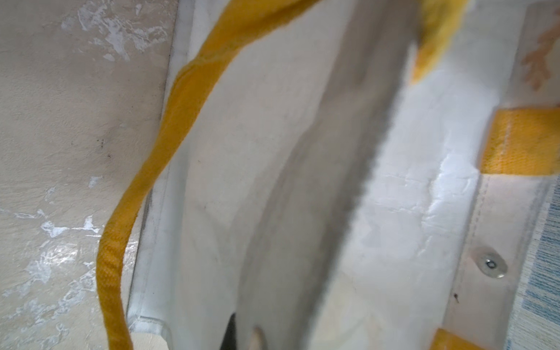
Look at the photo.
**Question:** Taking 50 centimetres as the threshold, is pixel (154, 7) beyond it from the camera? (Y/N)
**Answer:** N

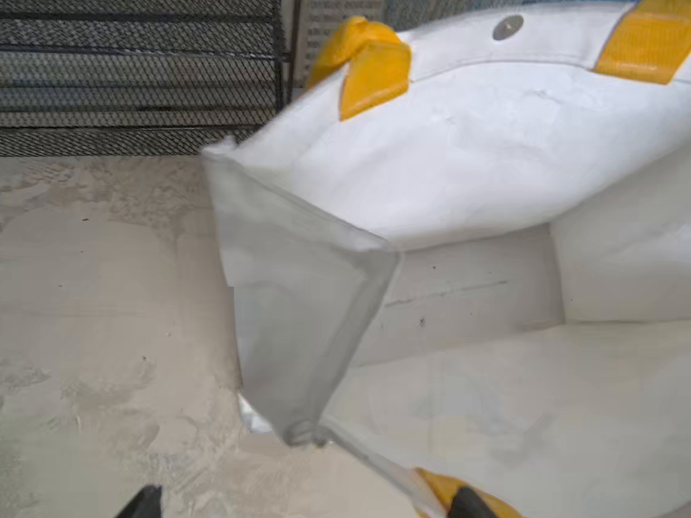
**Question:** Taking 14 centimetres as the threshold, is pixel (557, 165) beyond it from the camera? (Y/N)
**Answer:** Y

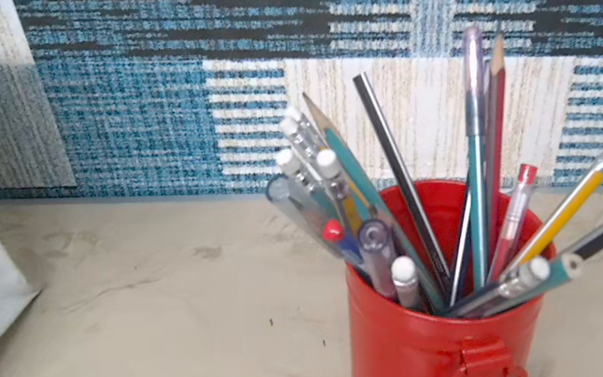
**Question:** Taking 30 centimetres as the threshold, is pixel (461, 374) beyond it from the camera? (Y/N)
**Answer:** N

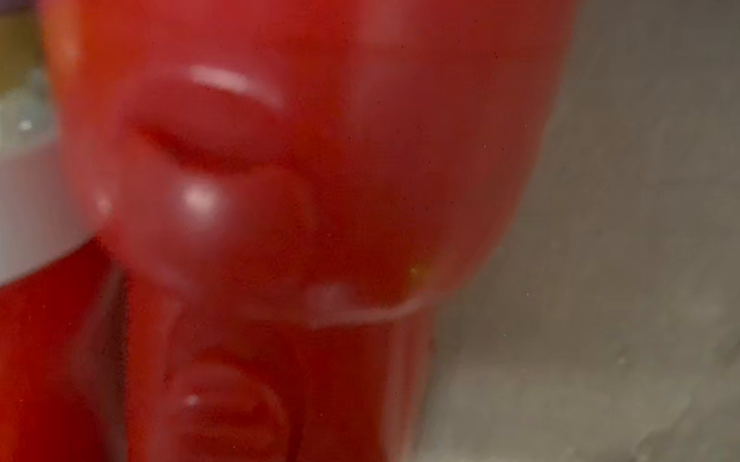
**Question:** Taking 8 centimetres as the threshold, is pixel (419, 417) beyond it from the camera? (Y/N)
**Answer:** Y

